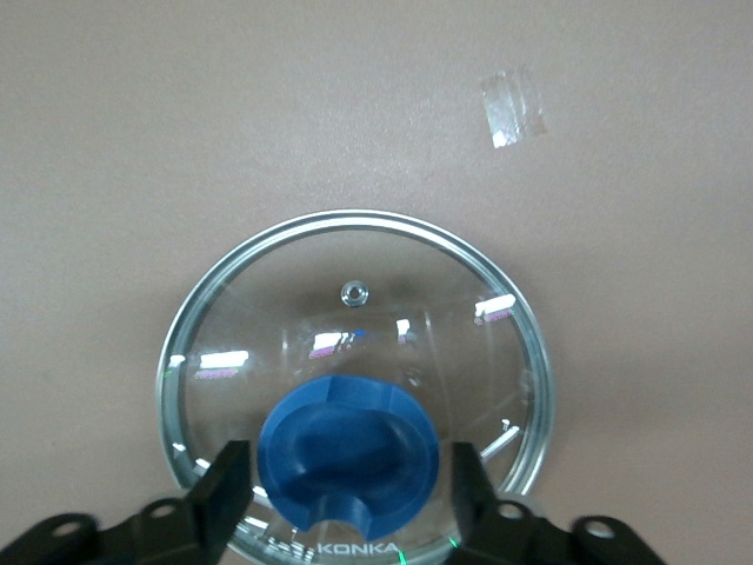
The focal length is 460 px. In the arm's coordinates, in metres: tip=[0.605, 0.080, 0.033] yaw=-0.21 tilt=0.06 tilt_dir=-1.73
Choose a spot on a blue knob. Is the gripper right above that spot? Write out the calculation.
Blue knob: at (350, 453)
Where the gripper would land: (351, 460)
Error right in the image ≈ -0.001 m
Error up in the image ≈ 0.003 m
Image right, in the arm's axes = (cos(yaw), sin(yaw)) = (cos(-0.21), sin(-0.21)) = (0.978, -0.208)
Image up, in the arm's axes = (-sin(yaw), cos(yaw)) = (0.208, 0.978)
Move = error right × image right + error up × image up = -0.001 × (0.978, -0.208) + 0.003 × (0.208, 0.978) = (0.000, 0.003) m
Goal = tip + move = (0.605, 0.080) + (0.000, 0.003) = (0.605, 0.083) m
Length of the move = √(0.000² + 0.003²) = 0.003 m
Lined up (within 0.02 m)? 0.003 < 0.02, so yes
